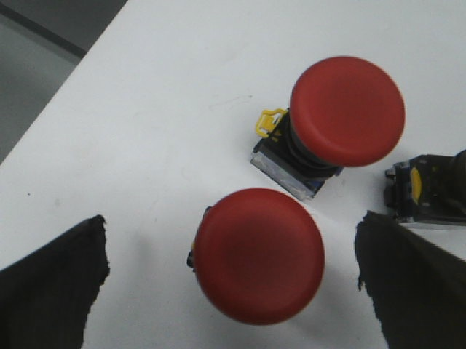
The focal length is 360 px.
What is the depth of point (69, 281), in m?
0.083
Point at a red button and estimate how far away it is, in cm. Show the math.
Position in the image: (258, 254)
Endpoints: (258, 189), (258, 323)
Size in pixels = 323 - 189 = 134 px
True size ≈ 3.8 cm
Depth = focal length · true size / size in pixels = 360 · 3.8 / 134 = 10.2 cm
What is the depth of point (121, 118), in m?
0.188
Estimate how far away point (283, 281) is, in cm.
10.1
